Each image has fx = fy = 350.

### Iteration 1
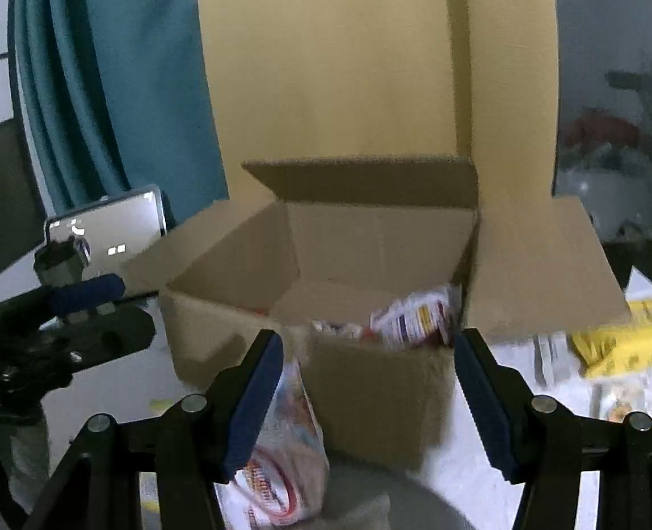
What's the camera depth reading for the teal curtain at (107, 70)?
16.3 inches
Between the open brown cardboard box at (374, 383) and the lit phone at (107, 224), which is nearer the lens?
The open brown cardboard box
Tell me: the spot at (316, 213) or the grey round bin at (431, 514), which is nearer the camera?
The grey round bin at (431, 514)
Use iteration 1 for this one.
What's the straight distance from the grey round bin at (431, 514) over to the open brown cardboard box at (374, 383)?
4.8 inches

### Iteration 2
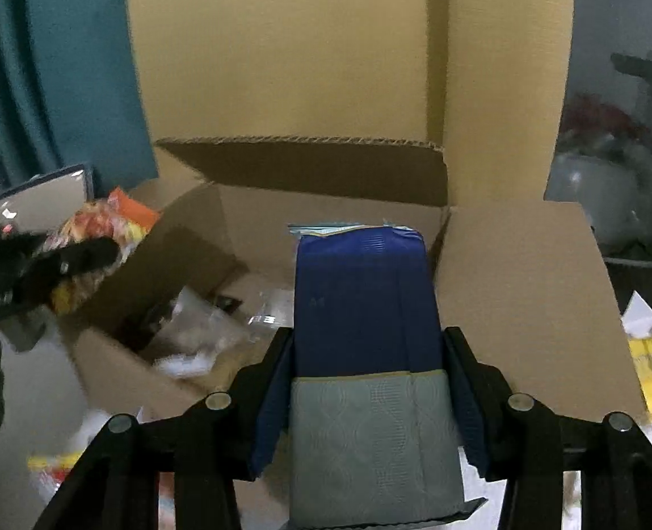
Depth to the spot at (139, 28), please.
10.8 inches

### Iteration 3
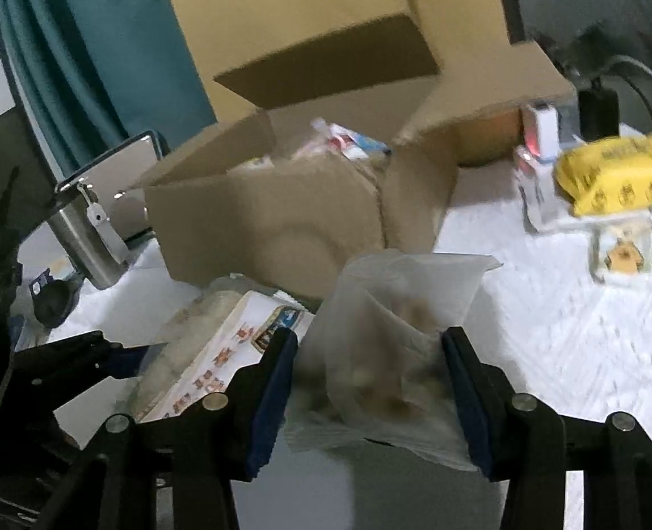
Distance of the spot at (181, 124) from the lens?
21.7 inches
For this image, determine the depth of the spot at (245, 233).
10.7 inches
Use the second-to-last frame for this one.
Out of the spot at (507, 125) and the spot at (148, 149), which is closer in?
The spot at (507, 125)
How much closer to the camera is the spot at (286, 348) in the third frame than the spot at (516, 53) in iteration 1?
5.2 inches
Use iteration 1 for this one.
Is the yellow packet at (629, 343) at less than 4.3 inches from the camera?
Nope
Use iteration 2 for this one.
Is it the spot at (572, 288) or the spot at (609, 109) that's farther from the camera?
The spot at (609, 109)
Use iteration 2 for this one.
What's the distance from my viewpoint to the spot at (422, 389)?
3.8 inches
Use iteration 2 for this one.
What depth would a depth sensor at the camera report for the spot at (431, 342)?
4.2 inches
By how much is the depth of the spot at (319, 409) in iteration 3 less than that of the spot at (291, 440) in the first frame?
3.3 inches
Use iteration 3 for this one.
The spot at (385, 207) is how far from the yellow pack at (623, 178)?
8.1 inches
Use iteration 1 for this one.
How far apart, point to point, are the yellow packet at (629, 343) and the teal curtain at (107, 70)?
29.9 inches
